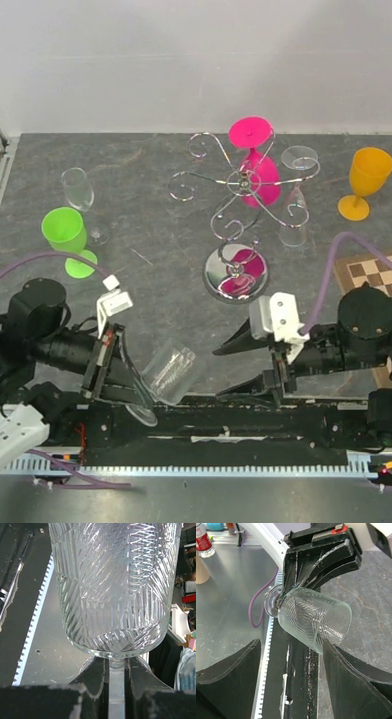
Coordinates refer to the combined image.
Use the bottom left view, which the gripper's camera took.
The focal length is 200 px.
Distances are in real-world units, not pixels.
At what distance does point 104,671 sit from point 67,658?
350 mm

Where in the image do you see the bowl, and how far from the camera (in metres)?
(115,579), 0.084 metres

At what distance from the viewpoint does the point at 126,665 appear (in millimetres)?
96

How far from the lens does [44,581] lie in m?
0.41

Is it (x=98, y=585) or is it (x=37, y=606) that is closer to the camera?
(x=98, y=585)

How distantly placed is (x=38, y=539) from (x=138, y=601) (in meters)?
0.39

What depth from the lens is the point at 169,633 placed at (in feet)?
2.95

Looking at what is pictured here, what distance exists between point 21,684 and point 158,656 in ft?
2.69

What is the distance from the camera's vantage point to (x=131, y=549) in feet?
0.26

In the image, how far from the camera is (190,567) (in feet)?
9.92

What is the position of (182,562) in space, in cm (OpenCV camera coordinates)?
(132.4, -92.6, 297.1)

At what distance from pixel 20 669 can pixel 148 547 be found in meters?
0.33

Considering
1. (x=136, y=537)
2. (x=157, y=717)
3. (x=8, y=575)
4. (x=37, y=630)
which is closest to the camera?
(x=157, y=717)

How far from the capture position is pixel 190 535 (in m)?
4.05

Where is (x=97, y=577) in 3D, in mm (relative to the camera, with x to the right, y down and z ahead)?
(0, -18, 85)

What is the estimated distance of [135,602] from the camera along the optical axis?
89 mm

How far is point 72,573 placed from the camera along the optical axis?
3.52 inches

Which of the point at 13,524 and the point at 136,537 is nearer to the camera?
the point at 136,537
